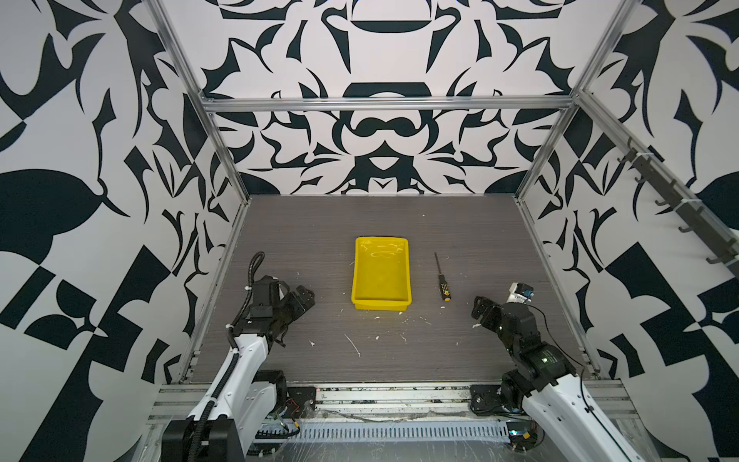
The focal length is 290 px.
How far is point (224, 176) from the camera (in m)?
1.150
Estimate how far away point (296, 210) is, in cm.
126.5
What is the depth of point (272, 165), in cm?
116.6
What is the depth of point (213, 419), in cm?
41.7
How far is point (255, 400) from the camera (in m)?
0.578
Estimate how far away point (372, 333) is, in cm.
87.3
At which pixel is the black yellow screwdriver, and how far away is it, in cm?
(445, 290), 93.4 cm
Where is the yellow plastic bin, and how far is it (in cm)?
(381, 263), 102.1 cm
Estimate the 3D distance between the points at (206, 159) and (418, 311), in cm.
90.9
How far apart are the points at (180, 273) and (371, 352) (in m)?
0.608
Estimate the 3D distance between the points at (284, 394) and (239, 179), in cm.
85.2
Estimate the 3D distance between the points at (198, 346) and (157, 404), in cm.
15.6
